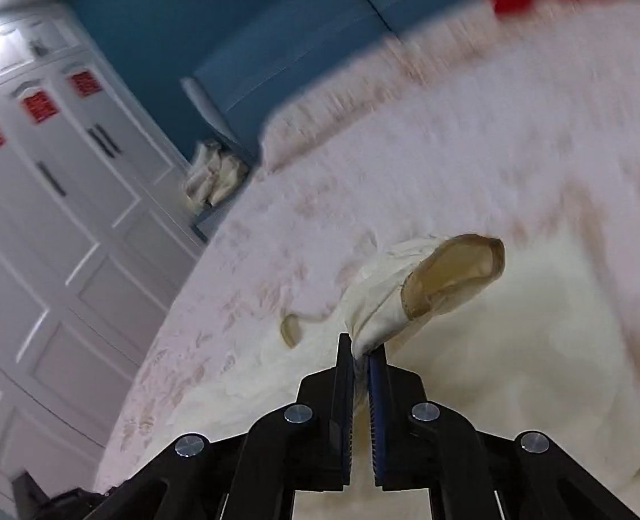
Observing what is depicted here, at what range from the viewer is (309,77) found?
141.7cm

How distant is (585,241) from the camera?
0.259 m

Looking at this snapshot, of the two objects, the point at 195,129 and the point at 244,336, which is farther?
the point at 195,129

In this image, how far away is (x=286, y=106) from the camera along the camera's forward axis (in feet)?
4.306

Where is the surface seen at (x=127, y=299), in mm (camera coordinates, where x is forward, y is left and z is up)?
(1408, 872, -176)

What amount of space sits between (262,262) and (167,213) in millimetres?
1333

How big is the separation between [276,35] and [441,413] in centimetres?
170.7

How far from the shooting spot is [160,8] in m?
1.441

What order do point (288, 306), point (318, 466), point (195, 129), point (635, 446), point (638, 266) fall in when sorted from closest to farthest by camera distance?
point (318, 466) → point (635, 446) → point (638, 266) → point (288, 306) → point (195, 129)

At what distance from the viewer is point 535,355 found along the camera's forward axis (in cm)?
22.3

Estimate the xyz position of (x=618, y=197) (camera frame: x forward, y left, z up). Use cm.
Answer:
(25.9, -30.2, 6.5)

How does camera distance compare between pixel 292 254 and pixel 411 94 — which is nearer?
pixel 292 254

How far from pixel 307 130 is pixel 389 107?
12.95 inches

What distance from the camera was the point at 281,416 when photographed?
0.081 meters

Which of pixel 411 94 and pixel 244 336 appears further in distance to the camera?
pixel 411 94

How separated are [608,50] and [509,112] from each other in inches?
13.22

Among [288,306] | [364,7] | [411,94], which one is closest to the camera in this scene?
[288,306]

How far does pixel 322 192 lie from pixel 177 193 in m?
1.437

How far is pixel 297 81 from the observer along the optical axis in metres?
1.438

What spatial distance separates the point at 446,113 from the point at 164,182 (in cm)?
167.3

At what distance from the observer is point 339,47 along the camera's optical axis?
4.357 ft

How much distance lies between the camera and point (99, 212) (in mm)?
1427

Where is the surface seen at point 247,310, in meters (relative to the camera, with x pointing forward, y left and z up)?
(0.616, 0.131, -0.089)
